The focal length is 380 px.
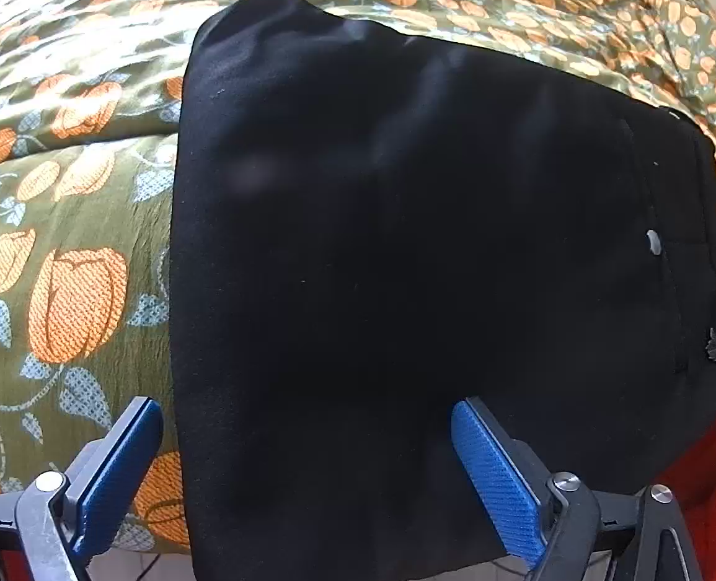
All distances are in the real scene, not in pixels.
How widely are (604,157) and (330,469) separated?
18.4cm

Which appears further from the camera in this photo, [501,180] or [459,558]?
[501,180]

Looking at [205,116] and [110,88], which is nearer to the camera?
[205,116]

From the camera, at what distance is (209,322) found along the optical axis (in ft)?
0.37

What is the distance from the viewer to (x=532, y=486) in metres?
0.07

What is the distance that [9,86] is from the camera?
0.18 meters

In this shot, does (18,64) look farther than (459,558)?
Yes

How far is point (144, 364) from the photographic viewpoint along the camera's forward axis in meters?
0.12

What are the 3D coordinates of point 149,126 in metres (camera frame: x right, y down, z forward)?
(-0.115, -0.095, 0.179)

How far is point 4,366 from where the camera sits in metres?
0.10

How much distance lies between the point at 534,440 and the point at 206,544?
121 millimetres

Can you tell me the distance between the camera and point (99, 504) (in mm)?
59

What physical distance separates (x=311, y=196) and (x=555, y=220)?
102 millimetres

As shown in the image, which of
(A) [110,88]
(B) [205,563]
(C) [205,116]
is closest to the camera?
(B) [205,563]

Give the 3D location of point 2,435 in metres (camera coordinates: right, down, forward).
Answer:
(-0.142, 0.060, 0.096)

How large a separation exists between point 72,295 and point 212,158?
0.08 m

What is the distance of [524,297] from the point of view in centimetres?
13.7

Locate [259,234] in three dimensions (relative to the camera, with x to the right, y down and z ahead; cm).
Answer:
(-3.2, -1.8, 12.1)

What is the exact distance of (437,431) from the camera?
12.0 cm

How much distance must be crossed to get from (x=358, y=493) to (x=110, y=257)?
0.433 feet

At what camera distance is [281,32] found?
15.1cm

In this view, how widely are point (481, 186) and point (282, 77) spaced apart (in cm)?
9.1

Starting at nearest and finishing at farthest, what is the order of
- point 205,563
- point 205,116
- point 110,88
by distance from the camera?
1. point 205,563
2. point 205,116
3. point 110,88
